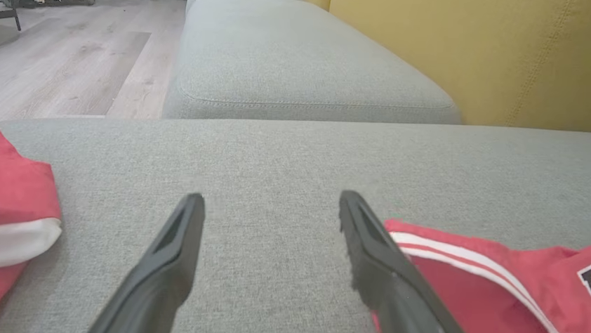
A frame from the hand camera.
1. Checking: how far is pixel 236,301 from my camera right now?
19.5 centimetres.
2. From where this photo was taken, how far away is the yellow sofa backrest at 509,10?
63.0 centimetres.
3. In this photo, does pixel 291,223 lie less than 10 centimetres from the point the shot was taken from? Reply YES or NO.
NO.
4. how far apart the yellow sofa backrest at 509,10 and pixel 569,194
43.9 centimetres.
